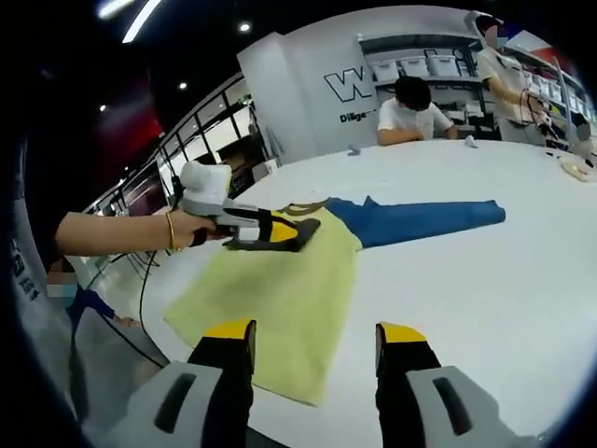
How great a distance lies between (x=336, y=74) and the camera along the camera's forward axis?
2036 millimetres

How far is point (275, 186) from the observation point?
33.95 inches

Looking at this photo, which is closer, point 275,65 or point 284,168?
point 284,168

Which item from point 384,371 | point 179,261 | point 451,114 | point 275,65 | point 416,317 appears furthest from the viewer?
point 275,65

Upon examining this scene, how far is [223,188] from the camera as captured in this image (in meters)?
0.254

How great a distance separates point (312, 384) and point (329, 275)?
0.162 m

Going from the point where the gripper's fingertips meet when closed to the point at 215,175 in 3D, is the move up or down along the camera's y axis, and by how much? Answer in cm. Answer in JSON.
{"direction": "up", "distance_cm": 13.5}

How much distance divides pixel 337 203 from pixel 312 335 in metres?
0.331

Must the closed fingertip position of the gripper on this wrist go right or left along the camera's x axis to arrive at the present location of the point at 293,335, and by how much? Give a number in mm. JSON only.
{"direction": "left", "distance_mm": 31}

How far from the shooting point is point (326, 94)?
7.401ft

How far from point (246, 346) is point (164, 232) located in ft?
0.783

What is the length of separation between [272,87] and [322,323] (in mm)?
2955

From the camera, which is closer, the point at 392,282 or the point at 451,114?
the point at 392,282

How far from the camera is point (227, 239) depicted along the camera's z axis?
20.94 inches

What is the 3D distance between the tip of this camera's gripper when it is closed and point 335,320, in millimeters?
109

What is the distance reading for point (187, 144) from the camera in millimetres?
3915

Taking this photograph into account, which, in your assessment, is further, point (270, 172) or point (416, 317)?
point (270, 172)

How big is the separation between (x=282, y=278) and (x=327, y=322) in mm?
123

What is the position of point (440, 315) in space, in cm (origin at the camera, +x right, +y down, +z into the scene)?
(15.1, 9.5, 17.3)

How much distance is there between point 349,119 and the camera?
239.0 cm

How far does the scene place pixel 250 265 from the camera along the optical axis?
15.03 inches

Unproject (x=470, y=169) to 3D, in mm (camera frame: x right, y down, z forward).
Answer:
(509, -200, 440)

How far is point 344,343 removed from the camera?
194 millimetres

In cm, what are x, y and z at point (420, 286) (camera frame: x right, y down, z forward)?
(14.4, 6.9, 22.0)

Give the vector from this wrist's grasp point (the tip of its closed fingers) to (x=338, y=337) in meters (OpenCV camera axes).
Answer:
(0.022, 0.064, 0.074)

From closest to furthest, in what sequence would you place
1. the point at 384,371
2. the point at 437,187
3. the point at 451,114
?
the point at 384,371
the point at 437,187
the point at 451,114

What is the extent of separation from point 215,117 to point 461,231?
4593 mm
